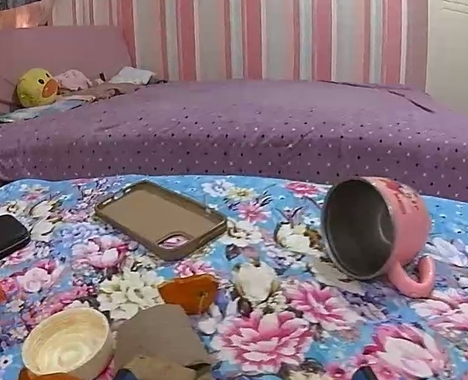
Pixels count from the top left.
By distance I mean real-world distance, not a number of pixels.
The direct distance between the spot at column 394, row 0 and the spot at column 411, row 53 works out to 45.1 centimeters.
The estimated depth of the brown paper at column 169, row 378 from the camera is 13.7 centimeters.
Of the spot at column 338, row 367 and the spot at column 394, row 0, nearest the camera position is the spot at column 338, row 367.
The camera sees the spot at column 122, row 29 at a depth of 293.5 centimeters.
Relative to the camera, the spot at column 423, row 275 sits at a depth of 26.2 centimeters.
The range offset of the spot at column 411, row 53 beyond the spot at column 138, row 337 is 220.3 centimeters.
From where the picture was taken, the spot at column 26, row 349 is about 19.3 centimeters away.
